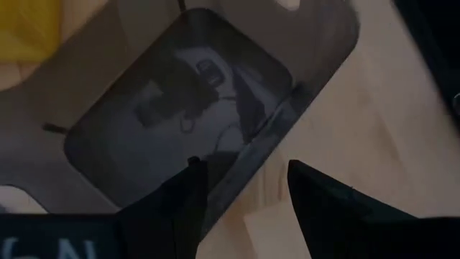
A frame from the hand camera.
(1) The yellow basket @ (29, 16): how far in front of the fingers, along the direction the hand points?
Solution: 8.9 cm.
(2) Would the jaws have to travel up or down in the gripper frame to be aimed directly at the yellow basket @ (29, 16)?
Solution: Up.
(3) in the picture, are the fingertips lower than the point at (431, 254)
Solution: No.
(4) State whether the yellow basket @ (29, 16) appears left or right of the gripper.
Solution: Left.
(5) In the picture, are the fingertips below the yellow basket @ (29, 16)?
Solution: Yes.
